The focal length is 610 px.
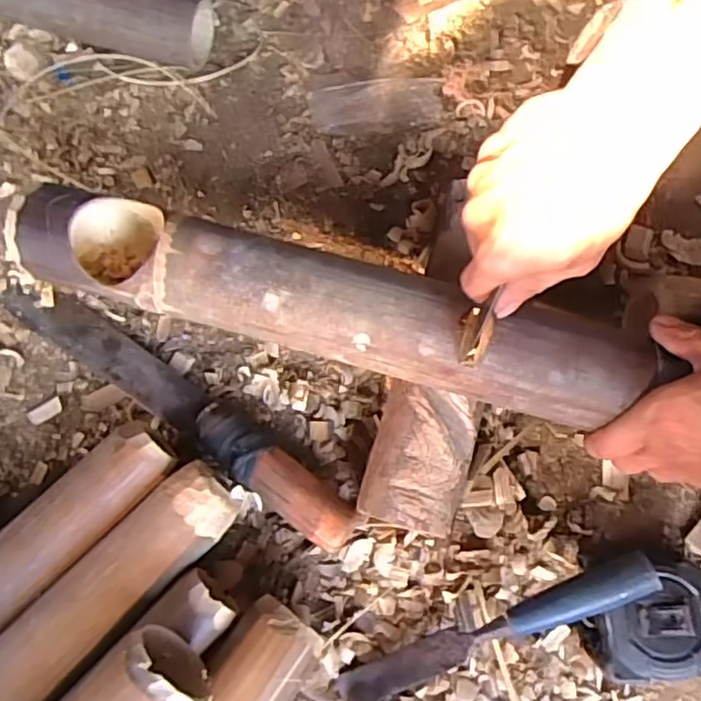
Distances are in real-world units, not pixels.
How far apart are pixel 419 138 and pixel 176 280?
273 mm

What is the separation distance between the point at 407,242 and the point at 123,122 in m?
0.275

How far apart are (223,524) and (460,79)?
426mm

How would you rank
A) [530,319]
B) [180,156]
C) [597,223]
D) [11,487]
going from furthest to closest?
[180,156] > [11,487] > [530,319] > [597,223]

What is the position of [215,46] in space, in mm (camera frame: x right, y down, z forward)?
(-126, -284, 574)

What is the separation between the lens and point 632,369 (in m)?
0.380

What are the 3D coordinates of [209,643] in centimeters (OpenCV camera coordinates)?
(-9.0, 18.7, 39.3)

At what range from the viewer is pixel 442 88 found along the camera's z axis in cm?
55.4

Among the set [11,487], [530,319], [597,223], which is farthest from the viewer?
[11,487]

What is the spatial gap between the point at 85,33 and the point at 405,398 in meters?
0.421

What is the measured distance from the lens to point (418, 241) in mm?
519

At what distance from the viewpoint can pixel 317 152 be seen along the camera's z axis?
53.0 centimetres

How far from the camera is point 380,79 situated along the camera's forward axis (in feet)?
1.788

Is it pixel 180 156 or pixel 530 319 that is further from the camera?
pixel 180 156

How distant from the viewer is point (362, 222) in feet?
1.734

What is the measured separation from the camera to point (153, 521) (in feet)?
1.308

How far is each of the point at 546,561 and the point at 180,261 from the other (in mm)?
341

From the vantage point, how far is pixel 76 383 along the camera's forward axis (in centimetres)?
48.7

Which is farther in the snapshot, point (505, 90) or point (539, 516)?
point (505, 90)

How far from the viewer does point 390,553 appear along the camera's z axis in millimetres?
453

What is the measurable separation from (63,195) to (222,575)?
28.5cm

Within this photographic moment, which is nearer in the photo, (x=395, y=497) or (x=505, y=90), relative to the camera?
(x=395, y=497)

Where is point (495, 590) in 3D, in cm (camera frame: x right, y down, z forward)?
(10.6, 17.6, 44.8)
